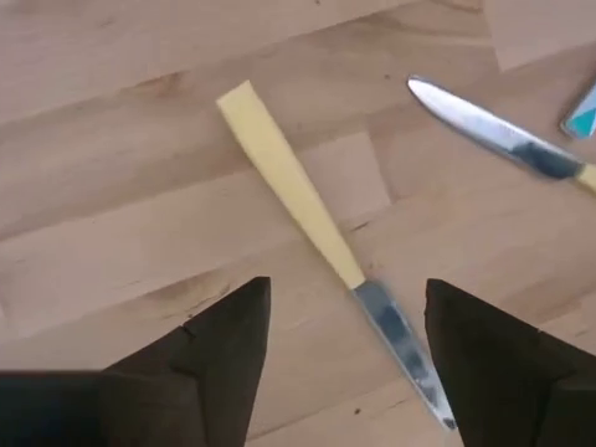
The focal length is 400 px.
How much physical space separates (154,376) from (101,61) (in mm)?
171

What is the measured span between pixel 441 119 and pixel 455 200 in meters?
0.043

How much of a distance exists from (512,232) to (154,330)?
0.195m

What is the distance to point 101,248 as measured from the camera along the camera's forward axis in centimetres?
19.0

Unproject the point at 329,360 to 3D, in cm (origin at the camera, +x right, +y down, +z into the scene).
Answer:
(1.7, 7.2, 21.0)

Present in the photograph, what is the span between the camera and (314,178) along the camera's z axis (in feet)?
0.656

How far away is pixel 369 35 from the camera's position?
196 millimetres

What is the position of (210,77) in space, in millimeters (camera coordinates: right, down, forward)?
(-40, -68, 189)

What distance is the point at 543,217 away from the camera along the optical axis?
0.219 metres

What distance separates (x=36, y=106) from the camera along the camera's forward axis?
181 millimetres

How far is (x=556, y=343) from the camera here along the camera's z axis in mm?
69

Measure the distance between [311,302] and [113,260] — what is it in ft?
0.318

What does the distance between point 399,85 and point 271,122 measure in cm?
7.0

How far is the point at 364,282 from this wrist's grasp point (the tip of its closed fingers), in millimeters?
99

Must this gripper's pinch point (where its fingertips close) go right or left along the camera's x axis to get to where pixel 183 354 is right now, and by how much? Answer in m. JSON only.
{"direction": "left", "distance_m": 0.033}

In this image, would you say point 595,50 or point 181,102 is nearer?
point 181,102

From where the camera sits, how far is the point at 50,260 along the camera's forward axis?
18.8 centimetres

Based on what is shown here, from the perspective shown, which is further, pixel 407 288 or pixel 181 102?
pixel 407 288

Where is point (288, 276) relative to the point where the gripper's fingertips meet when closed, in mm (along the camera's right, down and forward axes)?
(-20, 7, 94)

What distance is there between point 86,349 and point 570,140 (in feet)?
0.901

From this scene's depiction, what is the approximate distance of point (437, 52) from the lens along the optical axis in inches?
7.94

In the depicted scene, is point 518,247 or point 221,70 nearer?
point 221,70

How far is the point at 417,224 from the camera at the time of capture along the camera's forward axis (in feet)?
0.687

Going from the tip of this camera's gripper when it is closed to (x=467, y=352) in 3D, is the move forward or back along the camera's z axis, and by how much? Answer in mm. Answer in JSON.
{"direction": "back", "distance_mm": 28}

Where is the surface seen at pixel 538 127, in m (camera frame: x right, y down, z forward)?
(0.131, -0.053, 0.213)
